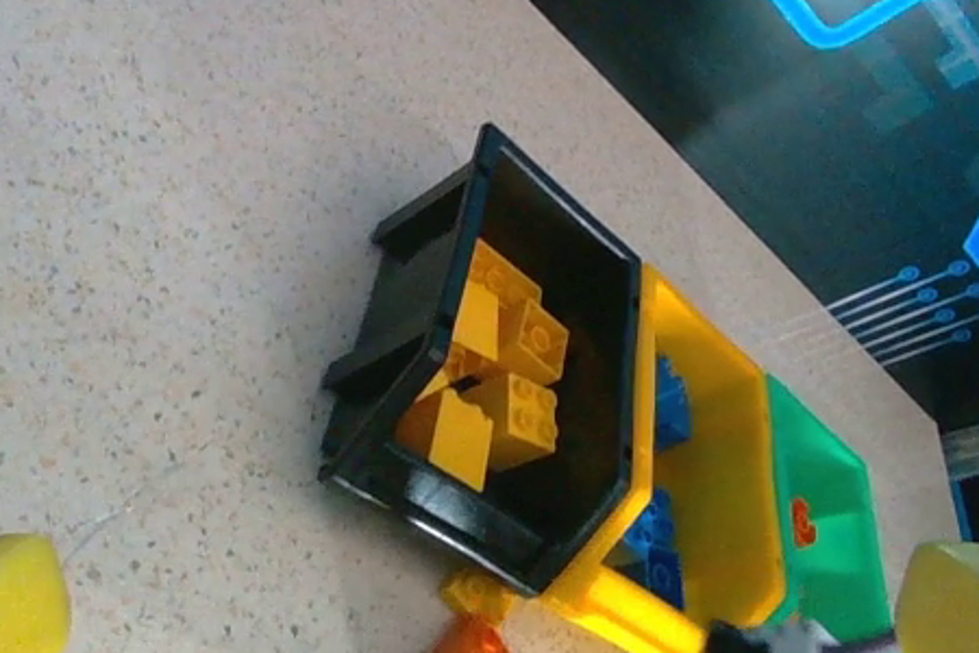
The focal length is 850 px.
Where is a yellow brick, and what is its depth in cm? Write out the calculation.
Position in the image: (518, 408)
Endpoints: (501, 376), (532, 459)
Apparent size = sqrt((532 - 501)**2 + (459 - 376)**2) = 89 px
Physical size ~ 4.2 cm
Distance = focal length * physical size / apparent size = 850 * 4.2 / 89 = 40.1 cm
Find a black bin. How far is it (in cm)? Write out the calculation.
Position in the image: (527, 523)
Endpoints: (375, 284), (631, 428)
Apparent size = sqrt((631 - 375)**2 + (428 - 284)**2) = 294 px
Physical size ~ 13.8 cm
Distance = focal length * physical size / apparent size = 850 * 13.8 / 294 = 39.9 cm
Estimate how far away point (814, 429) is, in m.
0.529
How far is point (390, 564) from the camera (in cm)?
36.0
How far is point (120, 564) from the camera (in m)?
0.284
